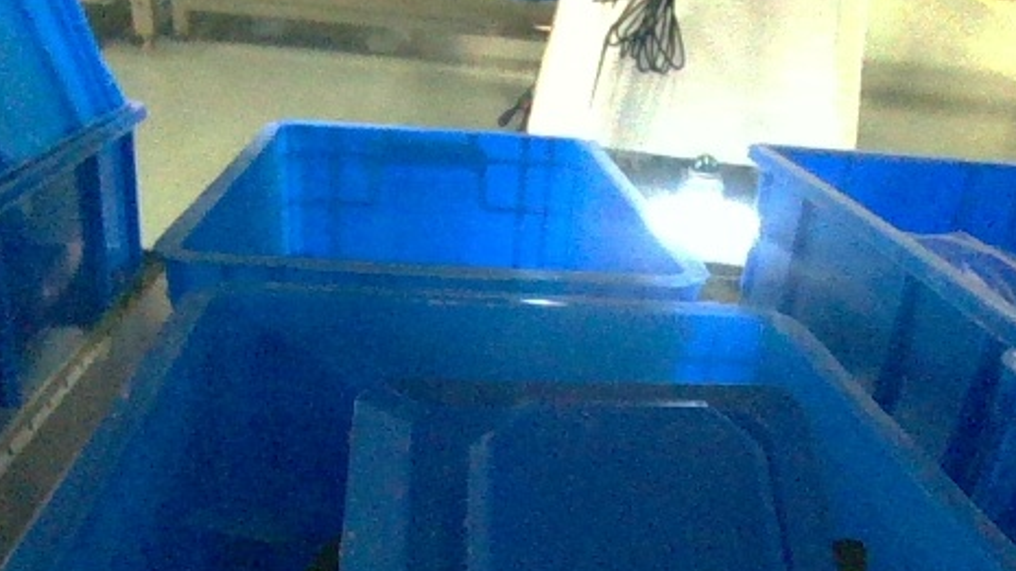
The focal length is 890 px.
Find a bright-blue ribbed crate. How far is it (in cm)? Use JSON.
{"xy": [418, 208], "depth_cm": 90.1}
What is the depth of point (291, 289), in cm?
47.3
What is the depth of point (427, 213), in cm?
90.4
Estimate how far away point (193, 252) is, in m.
0.500
